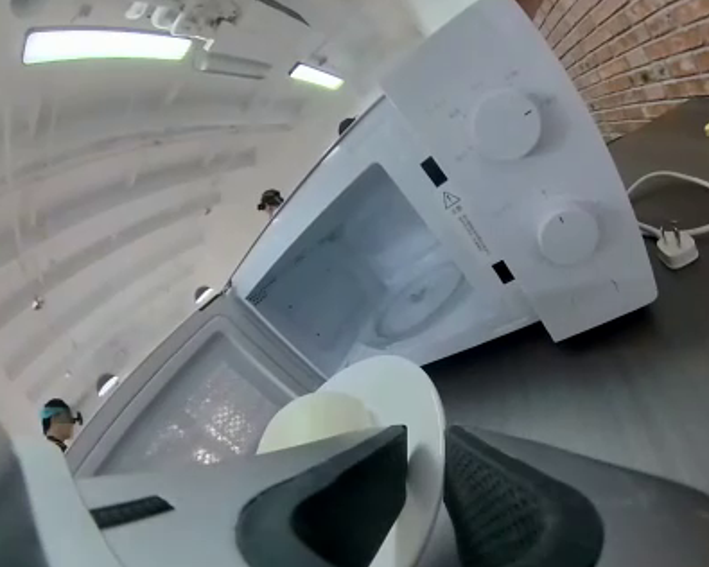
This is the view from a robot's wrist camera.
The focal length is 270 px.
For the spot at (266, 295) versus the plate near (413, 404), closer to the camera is the plate near (413, 404).
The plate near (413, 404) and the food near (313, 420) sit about fifty-seven millimetres from each other.
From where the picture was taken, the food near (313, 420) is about one hundred forty millimetres away.
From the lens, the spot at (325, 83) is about three thousand three hundred eighty millimetres away.
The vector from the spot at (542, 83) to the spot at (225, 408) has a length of four hundred fifty millimetres.
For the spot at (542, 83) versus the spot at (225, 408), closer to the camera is the spot at (542, 83).
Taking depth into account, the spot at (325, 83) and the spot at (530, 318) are four thousand two hundred sixty-nine millimetres apart.
